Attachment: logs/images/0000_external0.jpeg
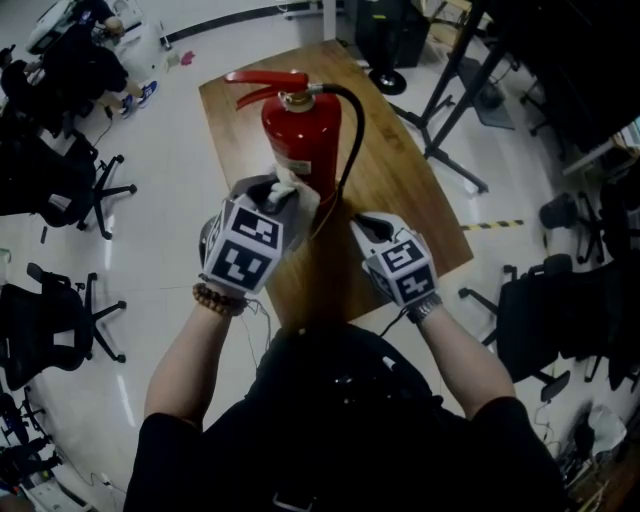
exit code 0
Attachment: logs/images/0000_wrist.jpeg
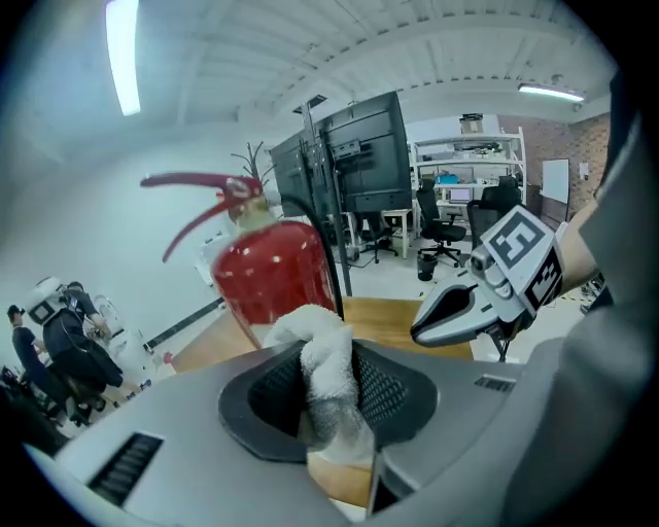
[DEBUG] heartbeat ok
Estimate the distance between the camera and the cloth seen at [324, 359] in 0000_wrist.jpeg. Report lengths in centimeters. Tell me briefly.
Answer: Around 7.9 cm.
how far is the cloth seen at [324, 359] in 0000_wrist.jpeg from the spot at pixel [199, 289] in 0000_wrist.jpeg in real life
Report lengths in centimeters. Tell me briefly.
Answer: About 255.8 cm apart.
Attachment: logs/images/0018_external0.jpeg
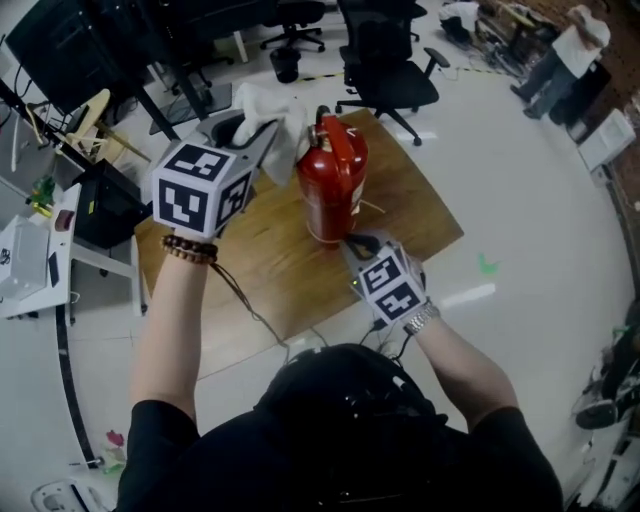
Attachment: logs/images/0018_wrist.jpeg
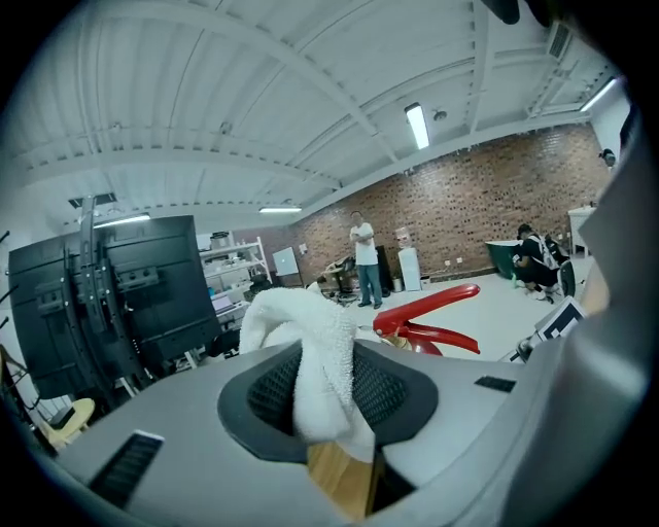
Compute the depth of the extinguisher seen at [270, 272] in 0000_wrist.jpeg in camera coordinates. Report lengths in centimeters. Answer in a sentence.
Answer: The camera is 12.4 cm from the extinguisher seen at [270, 272] in 0000_wrist.jpeg.
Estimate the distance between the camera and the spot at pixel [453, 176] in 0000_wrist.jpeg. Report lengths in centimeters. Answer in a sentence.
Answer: It's about 208.7 cm away.
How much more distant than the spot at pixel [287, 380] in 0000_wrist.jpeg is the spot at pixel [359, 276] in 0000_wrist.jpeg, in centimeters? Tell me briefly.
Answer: by 208.4 cm
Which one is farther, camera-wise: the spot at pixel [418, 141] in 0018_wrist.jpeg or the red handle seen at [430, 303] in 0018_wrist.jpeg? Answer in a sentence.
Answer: I'd go with the spot at pixel [418, 141] in 0018_wrist.jpeg.
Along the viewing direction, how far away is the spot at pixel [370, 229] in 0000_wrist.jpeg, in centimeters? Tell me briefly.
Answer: Roughly 224.4 cm.
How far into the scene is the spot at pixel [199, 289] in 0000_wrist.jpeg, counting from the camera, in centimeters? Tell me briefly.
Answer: About 185.9 cm.
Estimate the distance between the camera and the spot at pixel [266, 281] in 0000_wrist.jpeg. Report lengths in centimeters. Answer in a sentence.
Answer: The camera is 12.4 cm from the spot at pixel [266, 281] in 0000_wrist.jpeg.
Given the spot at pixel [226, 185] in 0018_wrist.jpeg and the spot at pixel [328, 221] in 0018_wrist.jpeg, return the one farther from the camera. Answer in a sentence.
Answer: The spot at pixel [328, 221] in 0018_wrist.jpeg is more distant.
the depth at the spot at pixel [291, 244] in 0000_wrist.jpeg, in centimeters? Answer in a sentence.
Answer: The depth is 13.6 cm.
